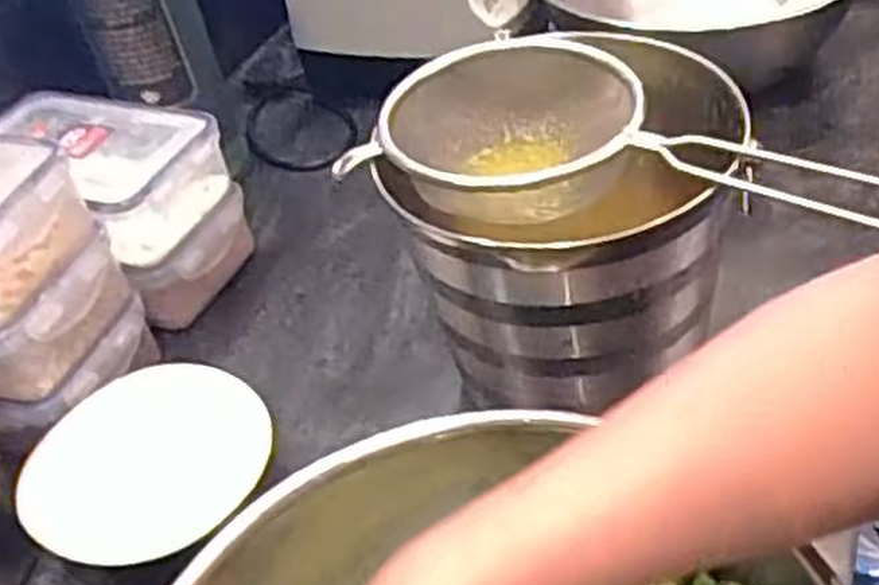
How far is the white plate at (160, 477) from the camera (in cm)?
59.8
